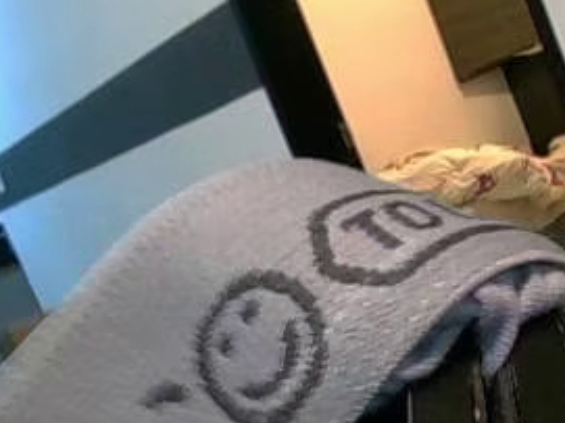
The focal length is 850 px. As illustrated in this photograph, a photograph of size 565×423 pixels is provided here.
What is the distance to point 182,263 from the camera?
9.7 centimetres

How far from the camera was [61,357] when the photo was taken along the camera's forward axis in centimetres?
9.9

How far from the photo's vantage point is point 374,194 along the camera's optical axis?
3.88 inches

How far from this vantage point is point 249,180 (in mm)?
105

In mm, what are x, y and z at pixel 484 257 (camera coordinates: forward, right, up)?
(84, 20, -5)

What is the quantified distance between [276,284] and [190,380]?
0.046 ft

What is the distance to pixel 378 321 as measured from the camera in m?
0.082

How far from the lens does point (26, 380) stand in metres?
0.100

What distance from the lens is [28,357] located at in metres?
0.101

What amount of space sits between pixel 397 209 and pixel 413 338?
0.063ft

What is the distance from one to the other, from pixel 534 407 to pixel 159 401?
0.040 m

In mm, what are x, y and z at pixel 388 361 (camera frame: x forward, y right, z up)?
(80, 10, -14)

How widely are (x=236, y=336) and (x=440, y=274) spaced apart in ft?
0.072

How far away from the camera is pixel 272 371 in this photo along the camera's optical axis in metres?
0.086

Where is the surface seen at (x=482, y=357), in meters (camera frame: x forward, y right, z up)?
(0.079, 0.019, -0.014)

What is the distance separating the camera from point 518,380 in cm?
7.6

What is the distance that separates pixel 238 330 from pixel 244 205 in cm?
1.7
